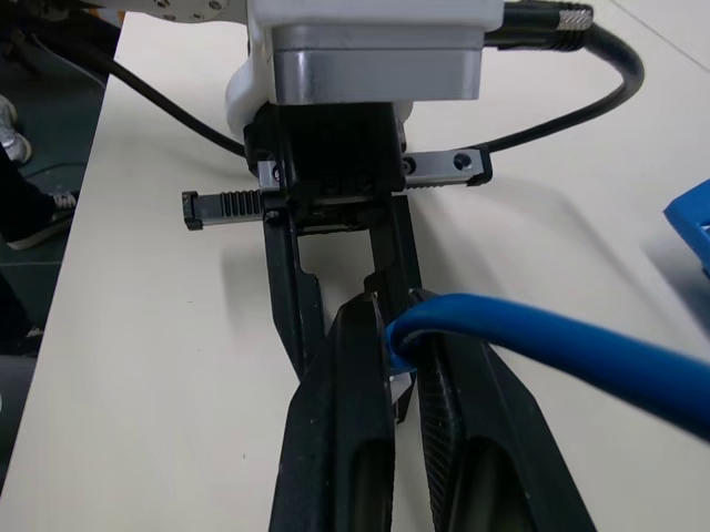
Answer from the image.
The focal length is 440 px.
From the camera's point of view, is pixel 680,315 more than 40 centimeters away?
no
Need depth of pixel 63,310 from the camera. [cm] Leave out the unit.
16.4
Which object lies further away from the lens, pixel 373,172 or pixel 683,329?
pixel 683,329
